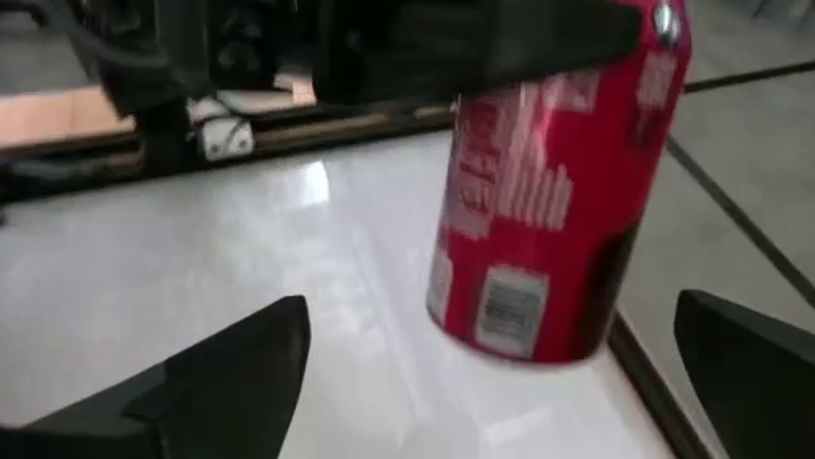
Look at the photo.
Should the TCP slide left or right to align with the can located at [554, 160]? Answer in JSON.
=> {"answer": "right"}
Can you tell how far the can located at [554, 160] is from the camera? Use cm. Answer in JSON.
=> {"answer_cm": 13.6}
